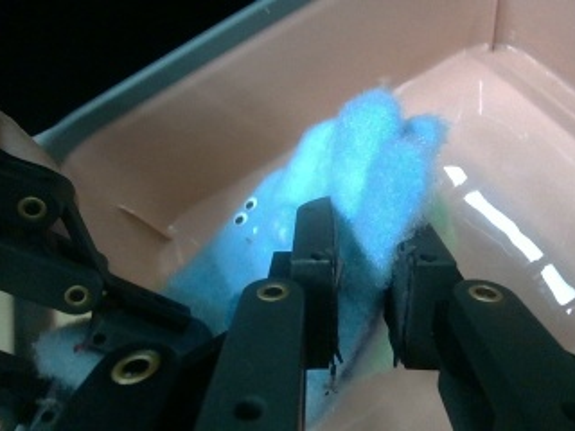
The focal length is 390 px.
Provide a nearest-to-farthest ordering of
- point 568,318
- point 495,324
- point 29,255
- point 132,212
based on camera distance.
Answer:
point 495,324, point 29,255, point 568,318, point 132,212

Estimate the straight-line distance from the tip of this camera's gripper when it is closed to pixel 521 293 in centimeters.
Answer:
10.4

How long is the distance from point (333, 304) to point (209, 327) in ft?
0.134

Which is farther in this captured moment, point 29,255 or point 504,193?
point 504,193

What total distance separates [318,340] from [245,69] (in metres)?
0.155

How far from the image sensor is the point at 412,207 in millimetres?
84

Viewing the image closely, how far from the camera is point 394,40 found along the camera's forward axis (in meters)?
0.209

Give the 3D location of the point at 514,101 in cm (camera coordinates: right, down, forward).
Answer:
(12.5, -6.3, 20.4)

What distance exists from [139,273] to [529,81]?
0.238 meters

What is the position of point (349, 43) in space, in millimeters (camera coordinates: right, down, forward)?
(33, -90, 202)

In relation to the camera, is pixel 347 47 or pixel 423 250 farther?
pixel 347 47

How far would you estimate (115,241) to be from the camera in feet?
0.685

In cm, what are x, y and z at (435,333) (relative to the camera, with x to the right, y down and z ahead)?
(2.9, 2.3, 7.3)

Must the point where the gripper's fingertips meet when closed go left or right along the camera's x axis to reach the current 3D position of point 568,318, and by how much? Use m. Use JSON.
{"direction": "right", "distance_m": 0.100}

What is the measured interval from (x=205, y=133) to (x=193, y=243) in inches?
2.62

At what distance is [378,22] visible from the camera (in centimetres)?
19.8

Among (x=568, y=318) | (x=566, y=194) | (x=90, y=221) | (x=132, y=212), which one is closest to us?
(x=568, y=318)

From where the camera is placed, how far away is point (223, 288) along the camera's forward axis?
10.4cm

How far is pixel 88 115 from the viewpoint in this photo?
18.5 cm

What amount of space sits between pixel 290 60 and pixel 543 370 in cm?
18.1

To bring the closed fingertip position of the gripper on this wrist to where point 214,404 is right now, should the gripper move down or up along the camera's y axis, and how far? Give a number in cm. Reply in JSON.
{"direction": "down", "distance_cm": 1.6}

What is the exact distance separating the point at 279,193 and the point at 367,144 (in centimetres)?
3.1

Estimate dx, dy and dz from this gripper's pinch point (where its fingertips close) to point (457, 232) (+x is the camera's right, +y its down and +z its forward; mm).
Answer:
(66, 2, 74)

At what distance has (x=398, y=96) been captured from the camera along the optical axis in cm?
23.3

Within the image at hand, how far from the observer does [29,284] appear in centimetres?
9.1

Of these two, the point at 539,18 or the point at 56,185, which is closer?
the point at 56,185

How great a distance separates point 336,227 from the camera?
3.62 inches
